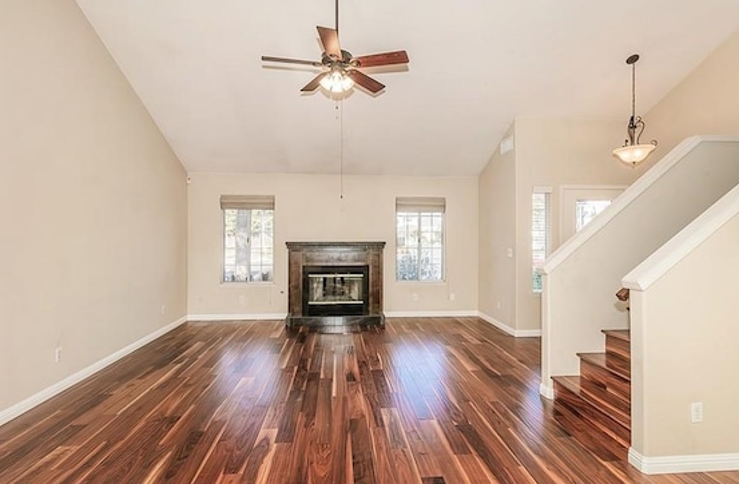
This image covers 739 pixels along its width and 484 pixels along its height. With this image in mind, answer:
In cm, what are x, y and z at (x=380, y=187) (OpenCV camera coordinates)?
(20, -100, 677)

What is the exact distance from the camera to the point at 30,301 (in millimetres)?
3010

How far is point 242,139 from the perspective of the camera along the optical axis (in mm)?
5618

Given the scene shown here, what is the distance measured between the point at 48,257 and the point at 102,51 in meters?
2.28

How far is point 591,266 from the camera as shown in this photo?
3.23m

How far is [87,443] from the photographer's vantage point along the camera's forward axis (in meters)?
2.49

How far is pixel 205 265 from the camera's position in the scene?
648 cm

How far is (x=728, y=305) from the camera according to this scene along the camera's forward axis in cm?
222

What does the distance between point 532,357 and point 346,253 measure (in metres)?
3.36

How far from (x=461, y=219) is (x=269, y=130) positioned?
370 centimetres

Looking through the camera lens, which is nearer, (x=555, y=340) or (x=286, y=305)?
(x=555, y=340)

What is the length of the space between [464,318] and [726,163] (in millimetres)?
4219

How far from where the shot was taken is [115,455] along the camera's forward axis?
2341 mm

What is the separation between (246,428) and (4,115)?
2.95 m

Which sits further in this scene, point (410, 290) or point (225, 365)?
point (410, 290)

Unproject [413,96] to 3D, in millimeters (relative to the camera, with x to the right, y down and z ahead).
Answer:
(583, -1912, 4836)

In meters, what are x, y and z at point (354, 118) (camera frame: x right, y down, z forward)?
(-0.21, -1.76, 5.23)

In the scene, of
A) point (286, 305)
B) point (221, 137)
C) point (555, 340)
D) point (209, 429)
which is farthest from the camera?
point (286, 305)

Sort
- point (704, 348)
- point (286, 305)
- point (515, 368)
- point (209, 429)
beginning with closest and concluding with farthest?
point (704, 348) → point (209, 429) → point (515, 368) → point (286, 305)

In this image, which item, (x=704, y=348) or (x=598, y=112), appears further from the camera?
(x=598, y=112)

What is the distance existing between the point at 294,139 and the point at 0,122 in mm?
3394

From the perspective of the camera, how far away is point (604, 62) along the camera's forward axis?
172 inches

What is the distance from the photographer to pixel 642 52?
4273mm
